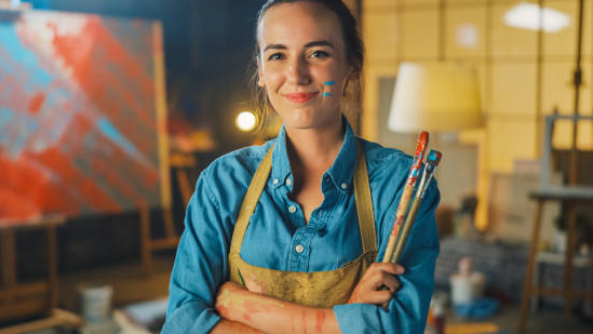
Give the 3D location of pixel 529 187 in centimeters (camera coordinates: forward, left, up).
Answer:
(420, -159, -14)

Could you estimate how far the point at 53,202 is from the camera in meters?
4.06

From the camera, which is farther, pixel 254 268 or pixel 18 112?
pixel 18 112

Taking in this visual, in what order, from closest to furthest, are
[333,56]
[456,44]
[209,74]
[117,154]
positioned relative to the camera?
1. [333,56]
2. [117,154]
3. [456,44]
4. [209,74]

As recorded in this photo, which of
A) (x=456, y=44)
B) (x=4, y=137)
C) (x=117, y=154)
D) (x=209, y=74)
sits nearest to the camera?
(x=4, y=137)

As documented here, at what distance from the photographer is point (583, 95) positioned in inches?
196

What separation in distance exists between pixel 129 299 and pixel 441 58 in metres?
3.40

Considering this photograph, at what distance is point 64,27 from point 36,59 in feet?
1.01

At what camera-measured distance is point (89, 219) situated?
5.38m

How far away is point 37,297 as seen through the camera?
13.1ft

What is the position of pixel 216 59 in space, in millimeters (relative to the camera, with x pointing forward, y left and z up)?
(6716, 878, 1174)

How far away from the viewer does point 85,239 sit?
211 inches

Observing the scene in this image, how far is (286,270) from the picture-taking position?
0.99 metres

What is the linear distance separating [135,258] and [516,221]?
340cm

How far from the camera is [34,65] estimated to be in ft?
12.8

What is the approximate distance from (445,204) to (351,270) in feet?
15.3

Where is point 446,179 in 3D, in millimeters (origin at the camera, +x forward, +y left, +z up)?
(5316, -1295, -112)

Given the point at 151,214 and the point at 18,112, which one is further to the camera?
the point at 151,214

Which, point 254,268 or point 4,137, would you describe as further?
point 4,137

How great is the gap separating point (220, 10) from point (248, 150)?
5811 mm

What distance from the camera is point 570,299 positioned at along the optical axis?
13.2 ft

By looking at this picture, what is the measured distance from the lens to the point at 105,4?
5850mm

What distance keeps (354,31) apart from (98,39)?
12.0ft
